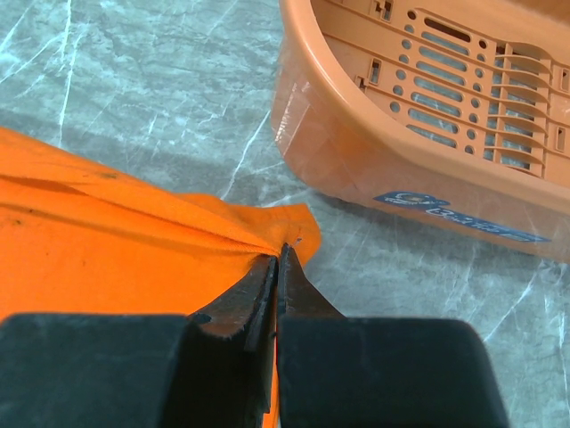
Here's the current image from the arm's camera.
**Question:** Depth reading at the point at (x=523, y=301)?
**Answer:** roughly 32.2cm

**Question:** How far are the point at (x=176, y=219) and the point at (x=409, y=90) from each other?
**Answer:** roughly 22.7cm

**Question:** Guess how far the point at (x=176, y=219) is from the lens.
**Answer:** roughly 22.3cm

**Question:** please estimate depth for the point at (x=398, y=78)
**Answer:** roughly 30.9cm

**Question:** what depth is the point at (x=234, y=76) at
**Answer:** roughly 29.5cm

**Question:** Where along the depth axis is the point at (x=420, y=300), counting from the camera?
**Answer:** roughly 30.0cm

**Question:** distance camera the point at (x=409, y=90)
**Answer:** roughly 30.9cm

